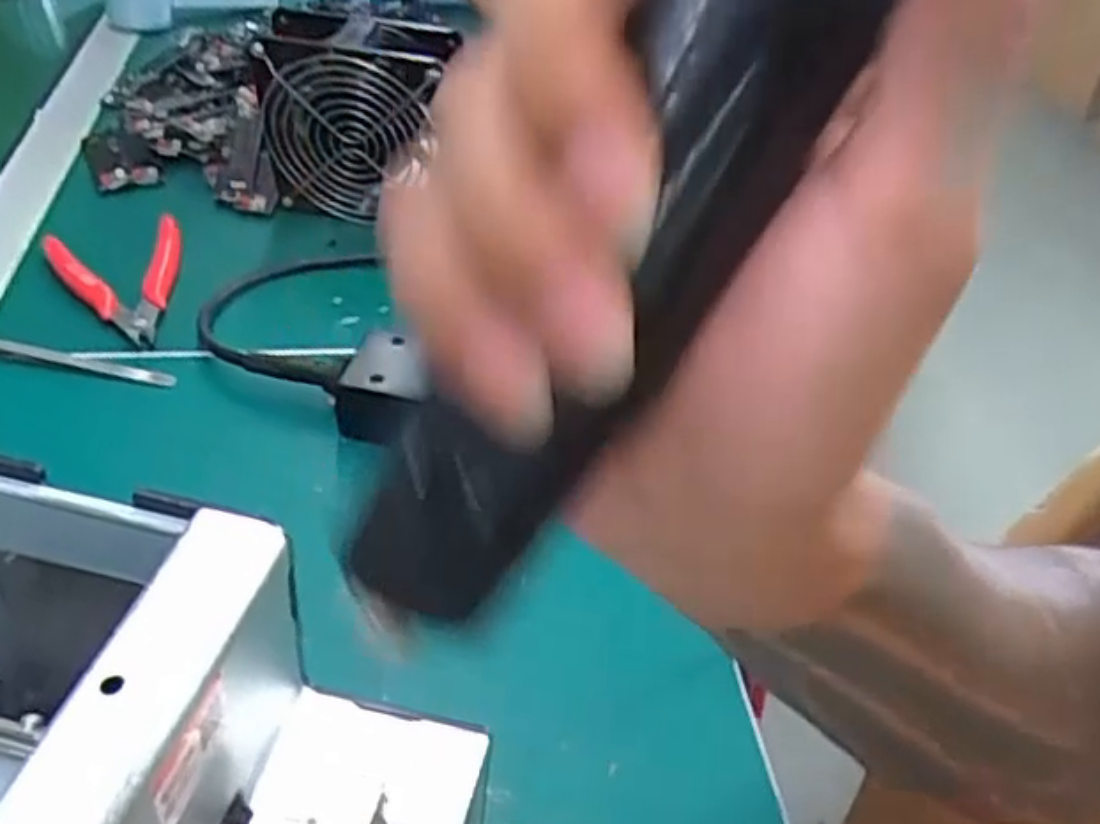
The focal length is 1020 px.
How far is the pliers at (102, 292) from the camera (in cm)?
57.6
